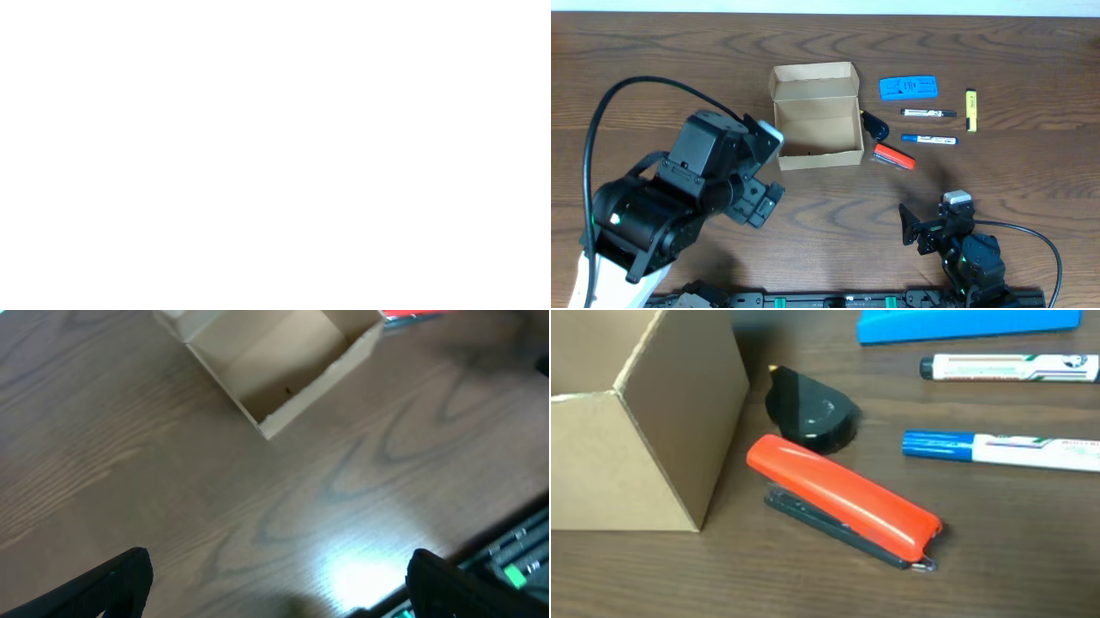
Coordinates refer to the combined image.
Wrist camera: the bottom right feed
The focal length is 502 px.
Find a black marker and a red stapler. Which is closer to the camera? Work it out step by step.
Black marker: at (1048, 368), depth: about 29.2 cm
Red stapler: at (845, 500), depth: about 23.4 cm
Depths: 23.4 < 29.2
Closer: red stapler
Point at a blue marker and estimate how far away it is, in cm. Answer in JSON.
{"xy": [1048, 452], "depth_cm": 25.3}
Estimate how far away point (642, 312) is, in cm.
32.5
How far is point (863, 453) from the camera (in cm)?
29.7
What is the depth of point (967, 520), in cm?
25.3
